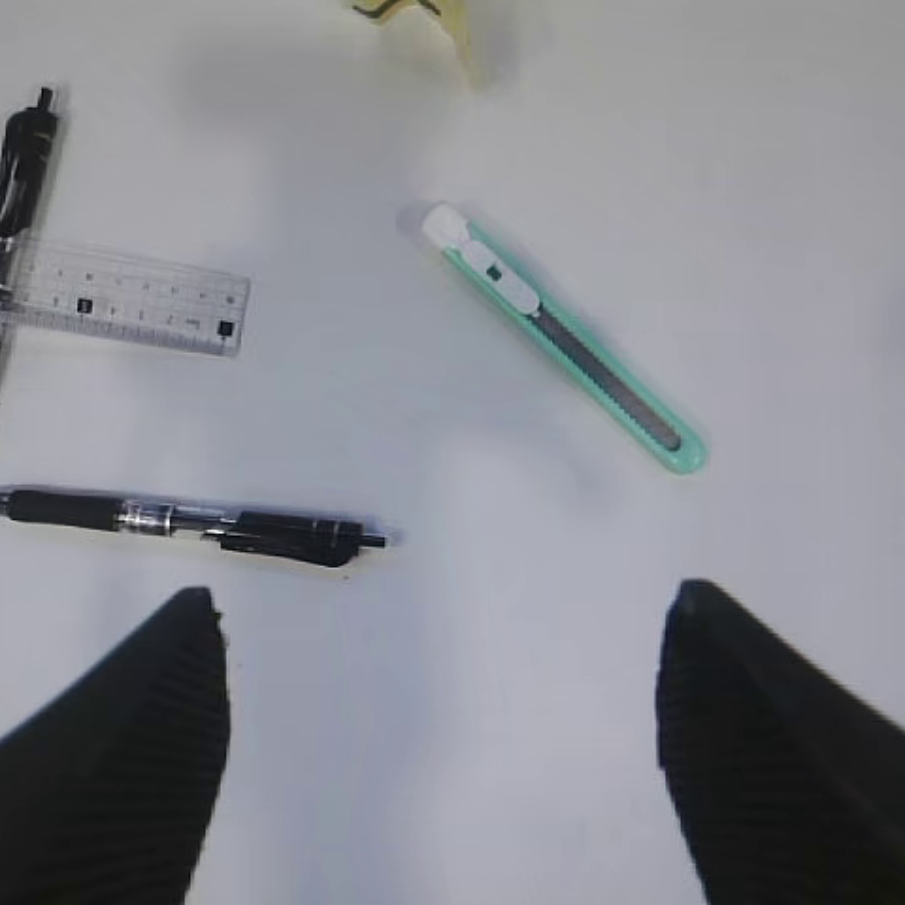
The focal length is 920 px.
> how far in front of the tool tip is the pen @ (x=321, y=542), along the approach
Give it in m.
0.17 m
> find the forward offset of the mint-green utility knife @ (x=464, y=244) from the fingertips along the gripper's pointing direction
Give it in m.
0.22 m
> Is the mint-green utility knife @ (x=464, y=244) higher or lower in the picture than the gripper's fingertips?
higher
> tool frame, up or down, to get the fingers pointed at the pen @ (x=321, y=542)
down
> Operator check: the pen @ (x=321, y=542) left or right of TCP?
left
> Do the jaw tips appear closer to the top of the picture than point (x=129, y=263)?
no
